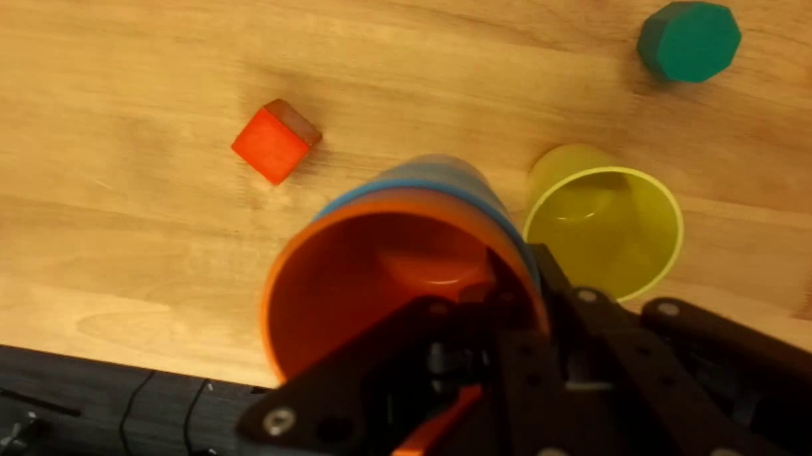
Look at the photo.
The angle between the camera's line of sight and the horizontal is 63 degrees.
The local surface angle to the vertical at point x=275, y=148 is 89 degrees.
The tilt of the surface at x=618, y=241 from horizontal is 82 degrees.
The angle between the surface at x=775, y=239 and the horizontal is 0 degrees.
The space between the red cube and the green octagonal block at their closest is 19.2 cm.
